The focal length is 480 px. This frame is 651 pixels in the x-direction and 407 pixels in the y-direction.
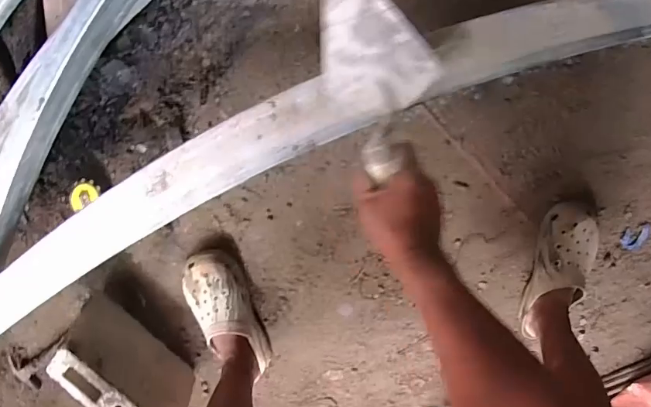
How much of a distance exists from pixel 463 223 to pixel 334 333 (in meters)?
0.326

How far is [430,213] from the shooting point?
456 mm

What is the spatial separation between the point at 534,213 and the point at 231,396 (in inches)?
24.21

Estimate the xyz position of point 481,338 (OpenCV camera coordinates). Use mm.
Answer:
(117, 101, 335)

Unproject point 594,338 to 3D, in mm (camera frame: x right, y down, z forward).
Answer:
(565, 269, 861)

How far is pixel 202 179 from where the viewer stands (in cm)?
55.9

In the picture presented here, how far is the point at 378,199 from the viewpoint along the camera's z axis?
1.510 feet

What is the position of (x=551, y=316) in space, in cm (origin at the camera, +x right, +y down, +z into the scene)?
(38.2, 18.5, 73.0)

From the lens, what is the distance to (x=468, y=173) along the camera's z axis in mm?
765

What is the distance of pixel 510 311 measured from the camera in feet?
2.788

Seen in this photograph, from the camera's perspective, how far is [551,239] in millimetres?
738

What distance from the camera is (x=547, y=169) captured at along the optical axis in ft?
2.464

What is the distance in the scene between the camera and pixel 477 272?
82.9 cm

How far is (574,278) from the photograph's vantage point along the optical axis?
745 mm
